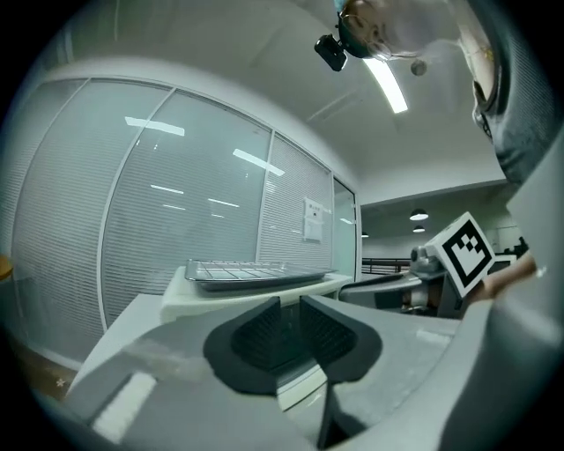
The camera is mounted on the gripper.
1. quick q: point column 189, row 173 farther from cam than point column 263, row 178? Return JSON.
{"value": false}
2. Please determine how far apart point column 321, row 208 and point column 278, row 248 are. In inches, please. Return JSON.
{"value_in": 30.5}
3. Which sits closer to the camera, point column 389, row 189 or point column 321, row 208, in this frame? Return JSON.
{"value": "point column 321, row 208"}
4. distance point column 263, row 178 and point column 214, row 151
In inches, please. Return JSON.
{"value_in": 18.0}
